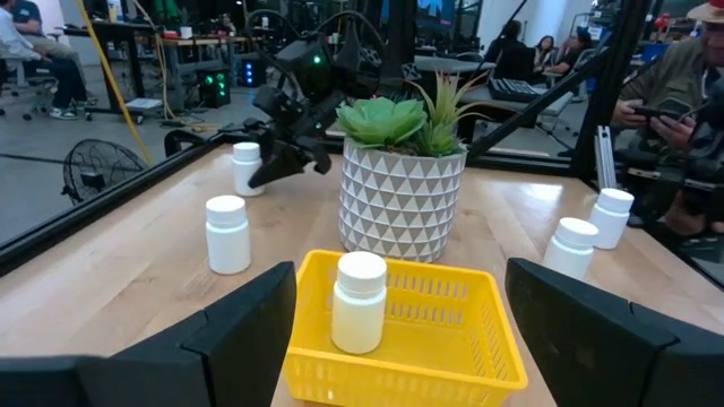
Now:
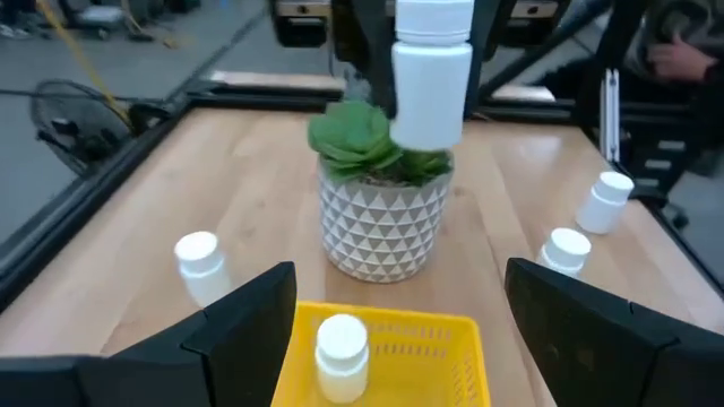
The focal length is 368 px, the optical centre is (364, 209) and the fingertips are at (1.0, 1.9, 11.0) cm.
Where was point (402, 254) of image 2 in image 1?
[417, 232]
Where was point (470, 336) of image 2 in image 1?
[487, 288]
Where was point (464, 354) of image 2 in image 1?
[481, 304]
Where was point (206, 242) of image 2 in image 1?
[234, 202]
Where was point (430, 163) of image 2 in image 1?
[445, 140]
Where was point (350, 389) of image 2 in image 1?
[367, 333]
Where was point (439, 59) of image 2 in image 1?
out of view
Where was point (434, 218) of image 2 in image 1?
[450, 198]
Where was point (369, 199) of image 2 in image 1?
[390, 166]
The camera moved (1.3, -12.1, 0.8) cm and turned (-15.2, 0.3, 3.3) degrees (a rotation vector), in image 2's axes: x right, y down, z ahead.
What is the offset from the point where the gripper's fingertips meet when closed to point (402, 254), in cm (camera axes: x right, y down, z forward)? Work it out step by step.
In image 1: (417, 232)
Lens distortion: small
With the camera's turn undone = (417, 232) rotated by (15.2, -0.3, -3.3) degrees = (414, 130)
Parallax in y = 130 − 254 = -124 px
Pixels from centre = 130 − 209 = -79 px
Depth = (focal length × move down − pixels from centre × move ahead) ÷ parallax = (368 × (-12.1) − (-79) × 0.8) ÷ (-124) = (-4452.8 − (-63.2)) ÷ (-124) = -4389.6 ÷ (-124) = 35.4 cm
Right of the camera = (x − centre x) × depth ÷ focal length = (402 − 364) × 35.4 ÷ 368 = 3.7 cm
Down from the camera = (y − centre y) × depth ÷ focal length = (254 − 209) × 35.4 ÷ 368 = 4.3 cm
Offset = (right, down, depth) − fingertips = (3.7, 4.3, 35.4) − (1.0, 1.9, 11.0) = (2.7, 2.4, 24.4) cm
Would the fingertips close on that exact spot? no
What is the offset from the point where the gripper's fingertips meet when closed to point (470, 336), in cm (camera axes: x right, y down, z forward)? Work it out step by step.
In image 1: (487, 288)
Lens distortion: small
With the camera's turn undone = (487, 288) rotated by (15.2, -0.3, -3.3) degrees = (484, 182)
Parallax in y = 182 − 336 = -154 px
Pixels from centre = 182 − 209 = -27 px
Depth = (focal length × move down − pixels from centre × move ahead) ÷ parallax = (368 × (-12.1) − (-27) × 0.8) ÷ (-154) = (-4452.8 − (-21.6)) ÷ (-154) = -4431.2 ÷ (-154) = 28.8 cm
Right of the camera = (x − centre x) × depth ÷ focal length = (470 − 364) × 28.8 ÷ 368 = 8.3 cm
Down from the camera = (y − centre y) × depth ÷ focal length = (336 − 209) × 28.8 ÷ 368 = 9.9 cm
Offset = (right, down, depth) − fingertips = (8.3, 9.9, 28.8) − (1.0, 1.9, 11.0) = (7.3, 8.0, 17.8) cm
Would the fingertips close on that exact spot? no
